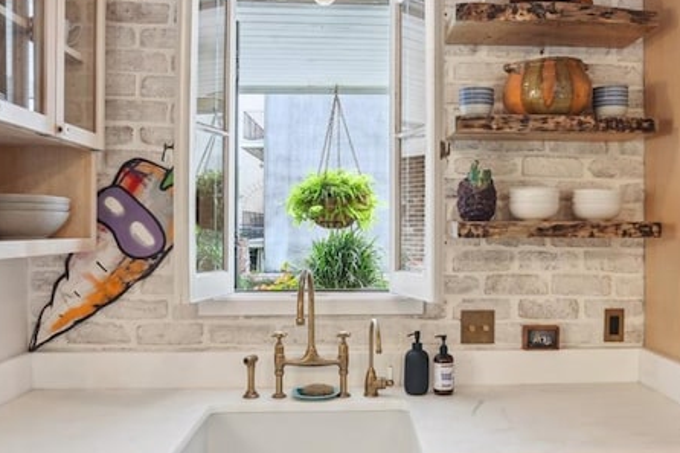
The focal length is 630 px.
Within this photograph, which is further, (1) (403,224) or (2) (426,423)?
(1) (403,224)

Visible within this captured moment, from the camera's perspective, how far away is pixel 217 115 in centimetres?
217

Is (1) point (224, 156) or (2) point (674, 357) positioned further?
(1) point (224, 156)

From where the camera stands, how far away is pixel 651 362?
6.59 ft

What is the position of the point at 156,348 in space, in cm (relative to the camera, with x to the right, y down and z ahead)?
(-61, 41, 217)

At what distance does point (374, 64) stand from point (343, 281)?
1.18 metres

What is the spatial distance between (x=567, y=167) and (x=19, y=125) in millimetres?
1643

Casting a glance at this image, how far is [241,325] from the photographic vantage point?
217cm

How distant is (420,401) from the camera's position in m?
1.93

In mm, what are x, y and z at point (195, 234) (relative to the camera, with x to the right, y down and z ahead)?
(-448, 24, 2034)

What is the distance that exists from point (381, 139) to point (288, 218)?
689 mm

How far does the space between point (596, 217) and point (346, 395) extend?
98cm

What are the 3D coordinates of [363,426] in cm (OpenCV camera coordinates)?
(8, 62, 196)

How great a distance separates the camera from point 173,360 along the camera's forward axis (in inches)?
84.3

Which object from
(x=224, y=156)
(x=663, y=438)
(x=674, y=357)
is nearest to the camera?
(x=663, y=438)

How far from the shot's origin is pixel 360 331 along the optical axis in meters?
2.15

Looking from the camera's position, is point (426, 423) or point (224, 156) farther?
point (224, 156)

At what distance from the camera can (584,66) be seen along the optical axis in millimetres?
2009

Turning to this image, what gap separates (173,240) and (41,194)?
1.33ft

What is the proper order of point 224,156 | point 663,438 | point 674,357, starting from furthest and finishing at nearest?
point 224,156
point 674,357
point 663,438

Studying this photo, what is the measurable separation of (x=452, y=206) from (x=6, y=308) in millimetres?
1453

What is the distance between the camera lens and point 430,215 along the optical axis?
6.52ft

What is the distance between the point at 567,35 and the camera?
203 centimetres
